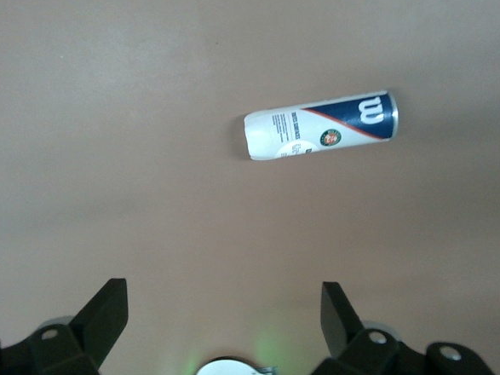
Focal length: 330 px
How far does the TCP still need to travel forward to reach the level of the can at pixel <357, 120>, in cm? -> 30.3 cm from the fingertips.
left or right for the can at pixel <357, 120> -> Pretty sure it's right.
